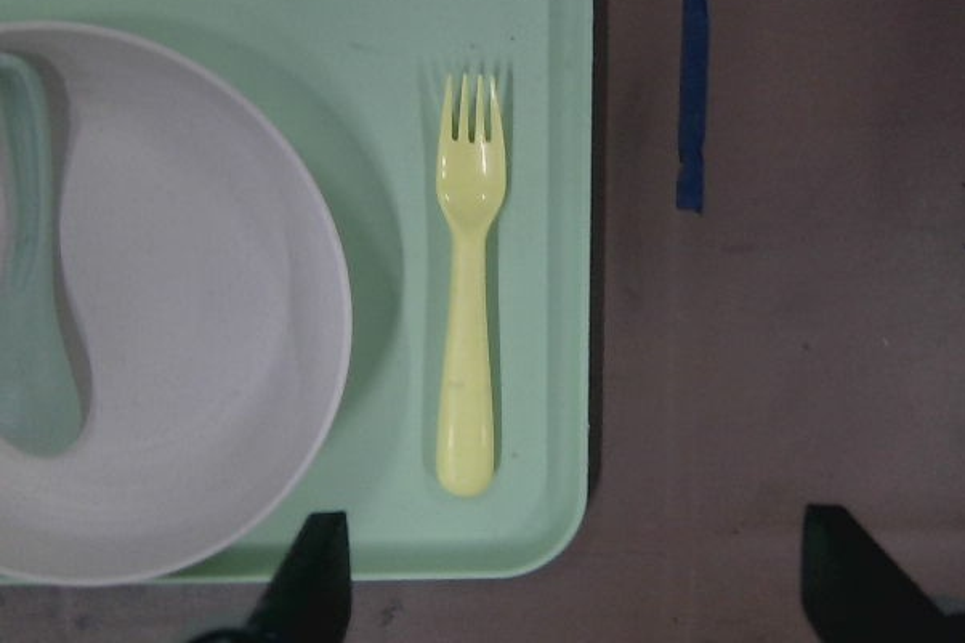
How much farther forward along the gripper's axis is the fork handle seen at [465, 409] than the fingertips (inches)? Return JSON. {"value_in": 4.8}
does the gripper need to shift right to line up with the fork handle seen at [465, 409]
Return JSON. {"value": false}
